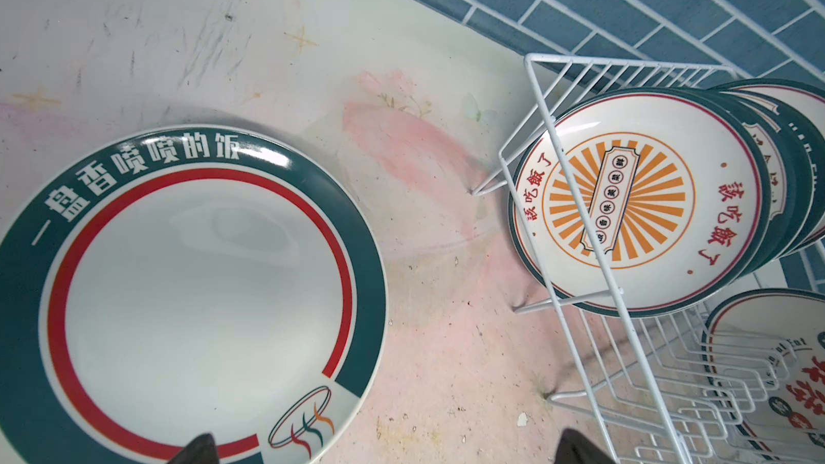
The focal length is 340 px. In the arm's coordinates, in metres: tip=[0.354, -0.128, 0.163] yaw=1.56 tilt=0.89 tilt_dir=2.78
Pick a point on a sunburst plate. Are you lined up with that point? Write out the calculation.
Sunburst plate: at (636, 199)
Going straight down, the gripper lands at: (296, 413)
Offset right in the image ≈ 0.266 m
Offset up in the image ≈ 0.153 m
Image right, in the arm's axes = (cos(yaw), sin(yaw)) = (cos(1.56), sin(1.56)) = (0.011, 1.000)
Image up, in the arm's axes = (-sin(yaw), cos(yaw)) = (-1.000, 0.011)
Move = offset right × image right + offset up × image up = 0.266 × (0.011, 1.000) + 0.153 × (-1.000, 0.011) = (-0.150, 0.268) m
Goal = tip + move = (0.354, -0.128) + (-0.150, 0.268) = (0.204, 0.140) m
Length of the move = √((-0.150)² + 0.268²) = 0.307 m
Lined up (within 0.02 m)? 0.307 ≥ 0.02, so no
